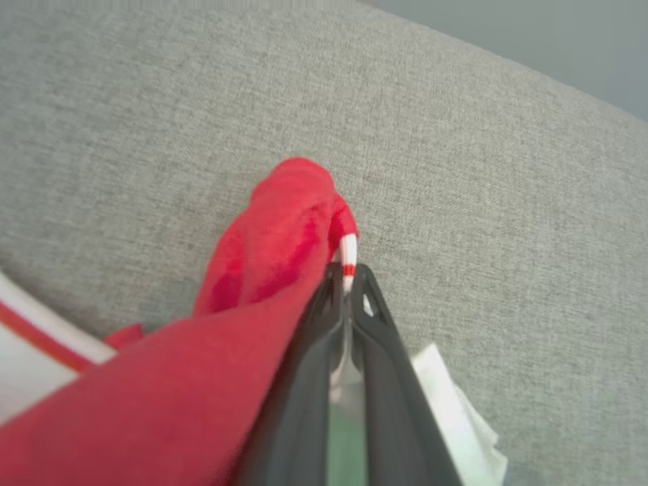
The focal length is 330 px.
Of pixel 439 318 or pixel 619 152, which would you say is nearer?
pixel 439 318

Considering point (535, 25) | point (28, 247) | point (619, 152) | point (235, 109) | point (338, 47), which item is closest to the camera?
point (28, 247)

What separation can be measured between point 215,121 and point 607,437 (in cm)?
17.7

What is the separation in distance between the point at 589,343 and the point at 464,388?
0.058 metres

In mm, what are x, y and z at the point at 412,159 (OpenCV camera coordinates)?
(33, -32, 124)

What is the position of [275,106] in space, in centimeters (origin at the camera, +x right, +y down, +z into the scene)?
(-1.7, -4.9, 11.8)

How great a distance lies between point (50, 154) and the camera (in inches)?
3.80

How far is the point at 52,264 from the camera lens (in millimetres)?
89

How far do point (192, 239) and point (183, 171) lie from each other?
22 mm

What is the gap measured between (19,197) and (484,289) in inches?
5.78

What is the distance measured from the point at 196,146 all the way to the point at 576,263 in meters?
0.149

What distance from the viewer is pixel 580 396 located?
113 millimetres

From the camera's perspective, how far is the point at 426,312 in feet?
0.355

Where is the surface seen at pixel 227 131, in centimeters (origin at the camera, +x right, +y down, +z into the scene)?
(-3.2, -3.7, 11.1)

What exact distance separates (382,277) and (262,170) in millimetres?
53

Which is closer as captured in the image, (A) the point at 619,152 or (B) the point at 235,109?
(B) the point at 235,109

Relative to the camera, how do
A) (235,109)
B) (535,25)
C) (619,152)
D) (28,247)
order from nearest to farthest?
(28,247)
(235,109)
(619,152)
(535,25)

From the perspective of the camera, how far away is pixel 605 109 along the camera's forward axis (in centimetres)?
16.6

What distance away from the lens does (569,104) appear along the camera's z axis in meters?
0.159

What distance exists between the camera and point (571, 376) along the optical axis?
114 mm

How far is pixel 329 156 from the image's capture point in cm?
11.7

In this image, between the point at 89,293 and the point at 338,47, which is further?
the point at 338,47

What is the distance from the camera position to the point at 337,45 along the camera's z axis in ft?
0.442
